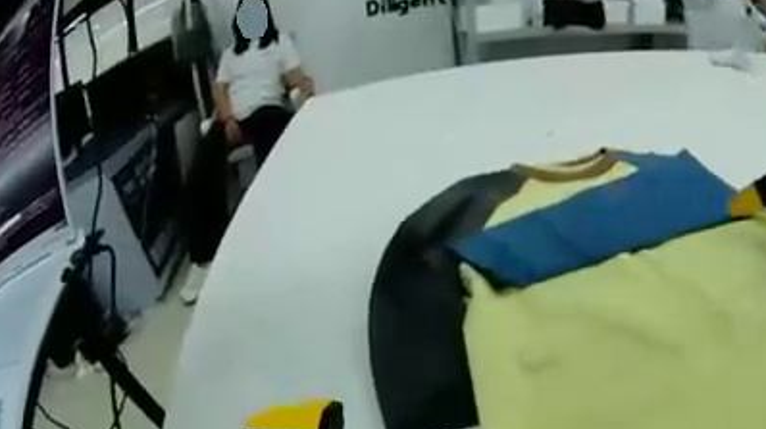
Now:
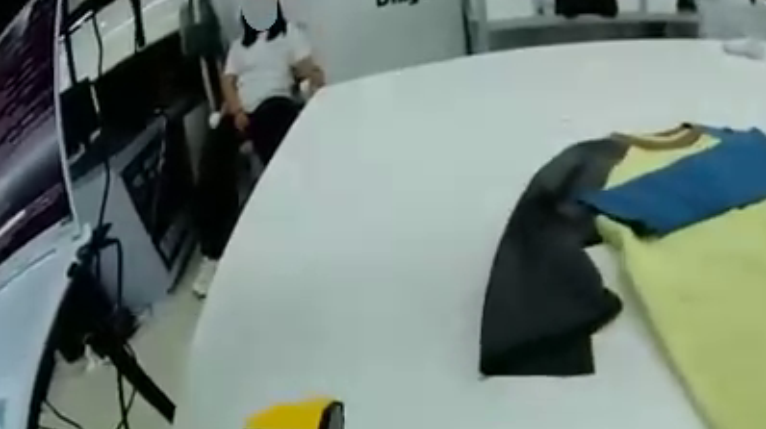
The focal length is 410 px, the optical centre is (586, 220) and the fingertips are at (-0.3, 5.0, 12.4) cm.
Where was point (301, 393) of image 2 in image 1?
[295, 396]
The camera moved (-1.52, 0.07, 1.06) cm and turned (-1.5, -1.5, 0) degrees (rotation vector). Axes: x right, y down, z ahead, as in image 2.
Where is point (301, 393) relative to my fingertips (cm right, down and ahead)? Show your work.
Match in image 1: (295, 396)
Lens distortion: too large to triangulate
Depth ~ 21.5 cm
Right of the camera ~ -19.9 cm
Down from the camera ~ 12.0 cm
From the fingertips = (right, down, depth) - fingertips = (-19.9, 12.0, 21.5) - (-0.3, 5.0, 12.4) = (-19.6, 7.0, 9.1) cm
Between the fingers? no
